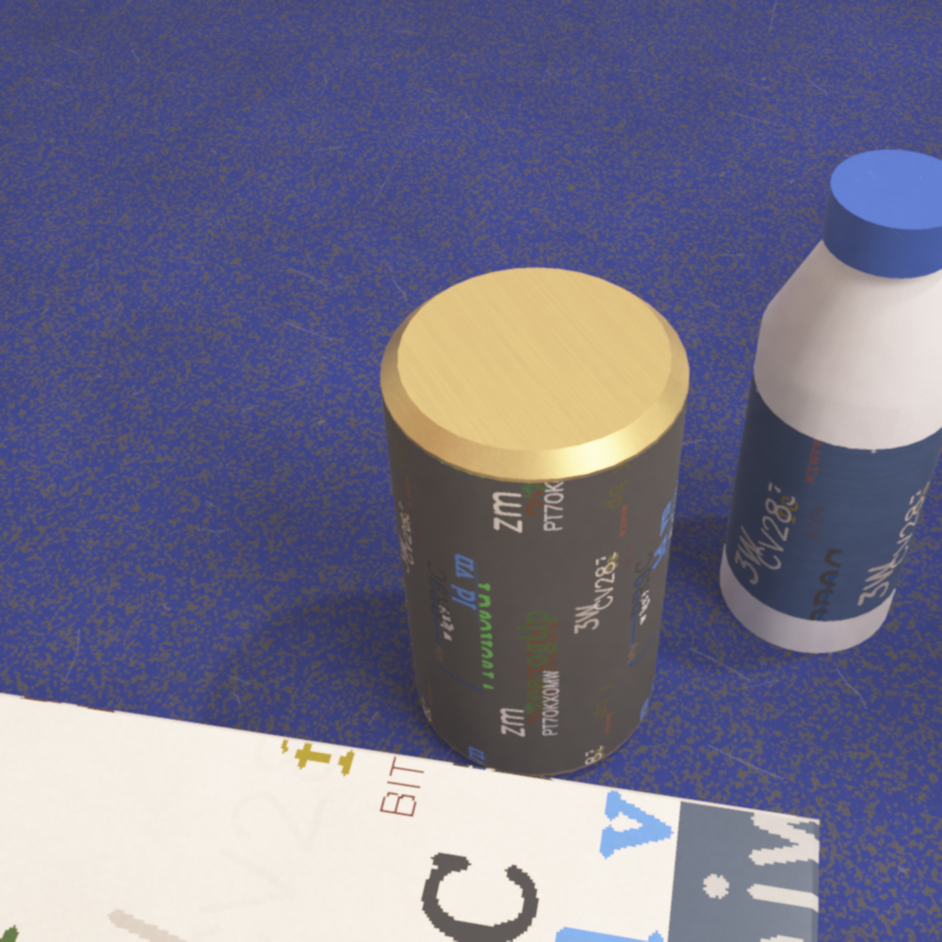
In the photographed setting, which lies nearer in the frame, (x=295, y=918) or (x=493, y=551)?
(x=295, y=918)

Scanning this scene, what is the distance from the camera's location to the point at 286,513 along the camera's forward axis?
409 millimetres

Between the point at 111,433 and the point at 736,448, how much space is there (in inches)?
8.21

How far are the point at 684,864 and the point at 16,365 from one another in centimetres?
37.3

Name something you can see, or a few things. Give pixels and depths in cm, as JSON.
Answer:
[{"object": "bottle", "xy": [842, 414], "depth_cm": 29.9}]

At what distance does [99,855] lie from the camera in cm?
15.5

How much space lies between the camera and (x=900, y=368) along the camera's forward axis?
0.291m

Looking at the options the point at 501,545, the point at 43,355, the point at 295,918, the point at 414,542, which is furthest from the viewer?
the point at 43,355

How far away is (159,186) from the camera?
0.536 metres

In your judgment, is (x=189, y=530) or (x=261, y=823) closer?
(x=261, y=823)

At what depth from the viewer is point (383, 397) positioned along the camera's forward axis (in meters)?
0.272

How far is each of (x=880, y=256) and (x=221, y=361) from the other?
0.254 m

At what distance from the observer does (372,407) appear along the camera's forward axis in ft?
1.445

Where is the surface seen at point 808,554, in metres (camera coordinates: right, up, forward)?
(0.088, -0.022, 0.336)

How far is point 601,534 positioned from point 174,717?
0.151 m

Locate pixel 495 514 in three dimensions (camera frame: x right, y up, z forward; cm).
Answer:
(0.5, -0.9, 26.4)

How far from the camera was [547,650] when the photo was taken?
296 millimetres

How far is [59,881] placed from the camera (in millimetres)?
153
